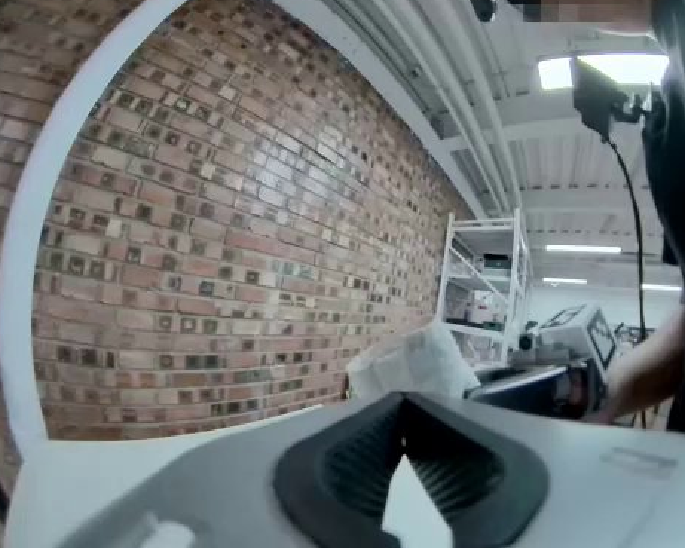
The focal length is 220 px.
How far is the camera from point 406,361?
0.125 m

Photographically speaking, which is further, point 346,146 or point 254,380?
point 346,146

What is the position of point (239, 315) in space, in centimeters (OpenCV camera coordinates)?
(-36.9, 14.4, 78.5)

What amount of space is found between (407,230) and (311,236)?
0.757 metres

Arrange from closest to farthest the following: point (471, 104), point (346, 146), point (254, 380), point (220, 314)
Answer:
point (220, 314), point (254, 380), point (346, 146), point (471, 104)

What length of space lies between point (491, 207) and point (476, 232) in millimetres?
1688

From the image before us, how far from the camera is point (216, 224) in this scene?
2.388 ft

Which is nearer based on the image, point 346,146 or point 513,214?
point 346,146

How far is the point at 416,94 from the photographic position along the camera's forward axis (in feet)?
5.633

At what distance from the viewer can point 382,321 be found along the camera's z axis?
1.309 m

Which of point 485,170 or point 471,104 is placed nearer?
point 471,104

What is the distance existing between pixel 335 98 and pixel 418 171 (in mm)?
815

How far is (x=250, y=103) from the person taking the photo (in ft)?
2.442

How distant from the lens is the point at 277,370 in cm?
87.1

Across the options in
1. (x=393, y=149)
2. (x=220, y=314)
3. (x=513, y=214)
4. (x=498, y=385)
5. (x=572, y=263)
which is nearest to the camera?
(x=498, y=385)

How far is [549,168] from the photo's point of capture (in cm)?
184.4

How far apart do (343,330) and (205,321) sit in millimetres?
627

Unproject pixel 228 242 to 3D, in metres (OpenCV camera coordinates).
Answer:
(-0.395, -0.108, 0.758)

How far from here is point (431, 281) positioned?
5.632 feet

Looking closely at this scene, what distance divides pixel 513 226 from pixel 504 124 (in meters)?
0.859

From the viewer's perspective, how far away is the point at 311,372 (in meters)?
0.980

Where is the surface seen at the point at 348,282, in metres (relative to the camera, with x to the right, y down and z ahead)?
(0.029, 0.044, 1.125)

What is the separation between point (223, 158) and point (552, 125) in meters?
2.100
